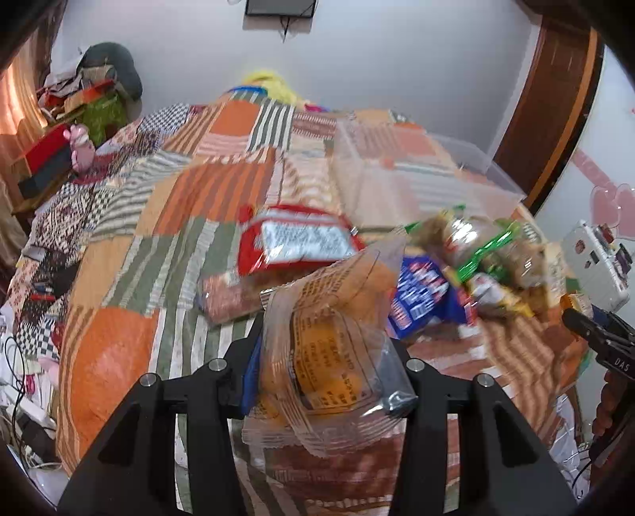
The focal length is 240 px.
Along the horizontal axis of the image, is the blue bag at (425, 298) left or right of the red bag at (294, 238)? Format: JSON
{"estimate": "right"}

Horizontally, relative to the blue bag at (425, 298), is the long brown biscuit pack left or right in the picture? Format: JSON
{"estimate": "left"}

